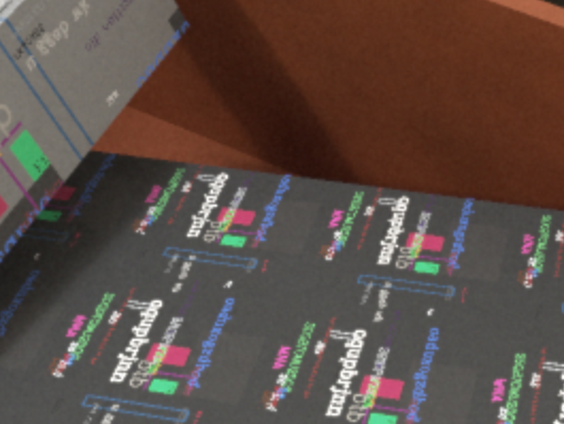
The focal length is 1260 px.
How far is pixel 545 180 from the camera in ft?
1.395

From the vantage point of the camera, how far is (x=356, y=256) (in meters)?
0.365

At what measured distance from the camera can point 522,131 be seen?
0.405 meters

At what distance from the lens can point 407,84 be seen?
1.361ft

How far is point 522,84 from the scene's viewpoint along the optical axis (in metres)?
0.381

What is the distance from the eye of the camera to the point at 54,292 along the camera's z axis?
36.2 centimetres

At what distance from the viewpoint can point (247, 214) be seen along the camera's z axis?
0.383m
